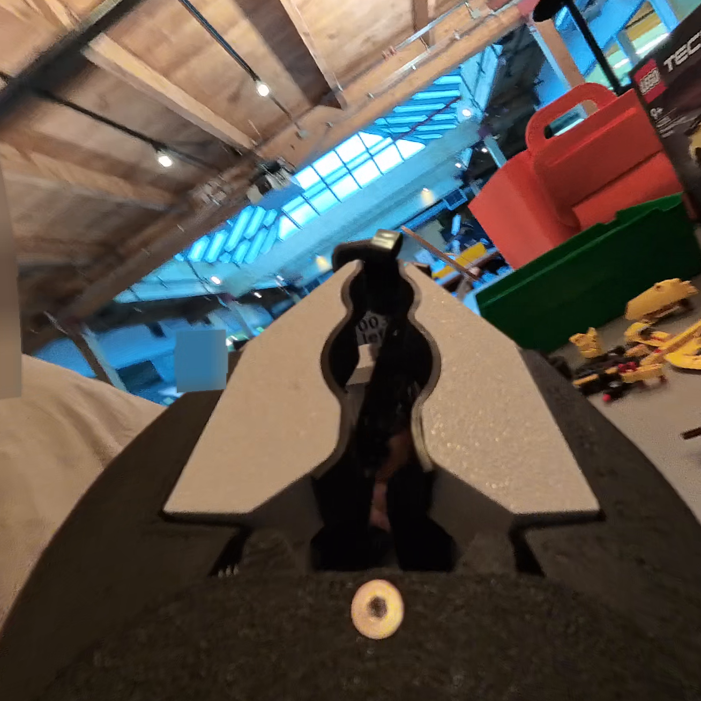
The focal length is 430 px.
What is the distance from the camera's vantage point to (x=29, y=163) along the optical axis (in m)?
3.589

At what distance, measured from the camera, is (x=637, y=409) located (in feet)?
1.079

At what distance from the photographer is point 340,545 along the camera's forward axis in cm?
21.4

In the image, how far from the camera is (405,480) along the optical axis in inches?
7.52

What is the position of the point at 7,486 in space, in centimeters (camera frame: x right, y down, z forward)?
(-24.0, 9.3, 33.8)

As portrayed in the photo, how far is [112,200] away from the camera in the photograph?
15.469 feet

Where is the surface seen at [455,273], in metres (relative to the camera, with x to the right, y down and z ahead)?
(0.807, -0.590, 3.157)

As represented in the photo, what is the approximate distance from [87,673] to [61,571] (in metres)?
0.017

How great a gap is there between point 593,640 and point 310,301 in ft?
0.282

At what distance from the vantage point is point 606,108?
0.674 metres

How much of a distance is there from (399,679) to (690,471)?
27.7 centimetres

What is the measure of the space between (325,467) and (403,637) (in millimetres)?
28

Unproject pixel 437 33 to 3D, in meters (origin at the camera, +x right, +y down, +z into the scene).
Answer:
(0.989, -3.594, 4.504)

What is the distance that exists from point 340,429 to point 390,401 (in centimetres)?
8.1

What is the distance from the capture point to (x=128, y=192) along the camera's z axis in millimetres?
4556

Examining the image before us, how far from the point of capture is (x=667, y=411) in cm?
30.2

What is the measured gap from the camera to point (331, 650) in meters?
0.050
